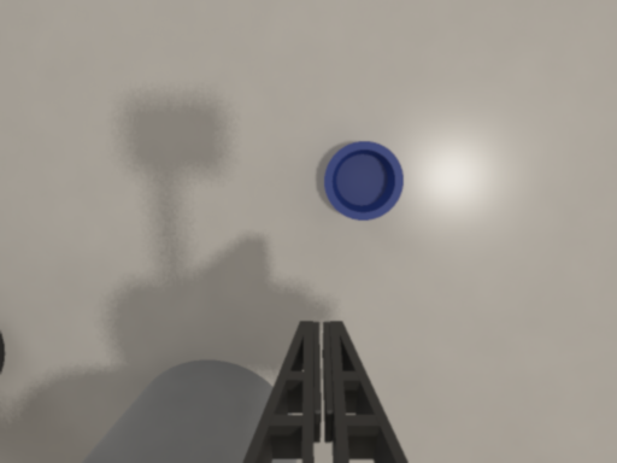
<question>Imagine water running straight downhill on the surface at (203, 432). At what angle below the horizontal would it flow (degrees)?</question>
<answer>90 deg</answer>
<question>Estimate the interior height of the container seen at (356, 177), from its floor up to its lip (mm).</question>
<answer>17 millimetres</answer>
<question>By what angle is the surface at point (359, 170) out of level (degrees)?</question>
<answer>0 deg</answer>
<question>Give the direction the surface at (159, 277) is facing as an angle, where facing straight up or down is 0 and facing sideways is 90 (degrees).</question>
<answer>0 deg</answer>
